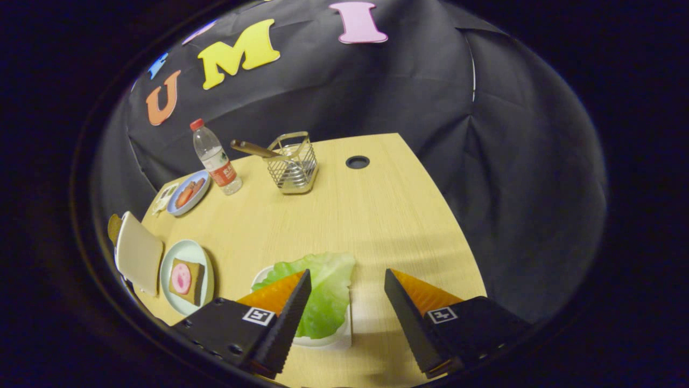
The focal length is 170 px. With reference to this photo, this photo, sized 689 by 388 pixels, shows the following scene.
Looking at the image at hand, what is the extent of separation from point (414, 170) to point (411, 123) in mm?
394

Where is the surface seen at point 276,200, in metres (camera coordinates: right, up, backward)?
(-0.152, -0.008, -0.340)

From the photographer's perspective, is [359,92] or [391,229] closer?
[391,229]

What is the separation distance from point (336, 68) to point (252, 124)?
1.302ft

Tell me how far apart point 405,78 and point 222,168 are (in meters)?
0.68

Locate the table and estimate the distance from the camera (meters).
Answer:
(377,215), 0.282 meters

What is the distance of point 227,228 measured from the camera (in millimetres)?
289

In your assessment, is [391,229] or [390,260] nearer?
[390,260]

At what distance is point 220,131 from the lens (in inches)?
20.49

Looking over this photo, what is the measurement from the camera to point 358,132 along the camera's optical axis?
64.8cm

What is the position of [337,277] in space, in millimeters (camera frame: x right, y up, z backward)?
(-14, -107, -181)

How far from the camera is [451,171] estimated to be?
0.73 m

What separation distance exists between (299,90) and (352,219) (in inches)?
21.56

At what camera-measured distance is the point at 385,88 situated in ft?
1.67

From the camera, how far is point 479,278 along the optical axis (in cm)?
16.1

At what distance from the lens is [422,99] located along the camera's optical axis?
0.53 meters

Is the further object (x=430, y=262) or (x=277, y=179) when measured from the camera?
(x=277, y=179)

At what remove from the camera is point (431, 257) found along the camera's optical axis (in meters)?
0.21
